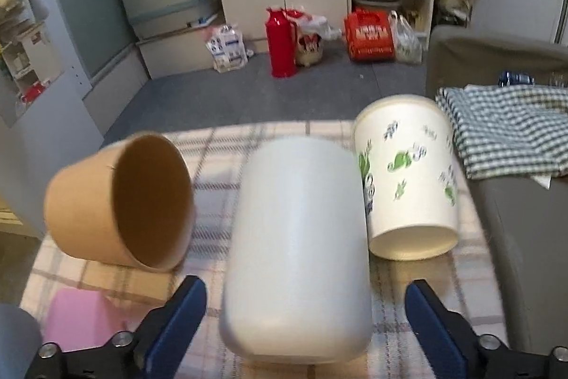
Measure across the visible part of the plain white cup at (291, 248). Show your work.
Real size: about 6.2 cm
Opposite edges: (230, 245), (368, 254)
Size in pixels = sqrt((368 - 230)^2 + (254 - 245)^2) = 138 px
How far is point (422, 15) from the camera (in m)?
1.418
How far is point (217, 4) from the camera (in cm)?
139.3
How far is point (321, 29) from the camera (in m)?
1.259
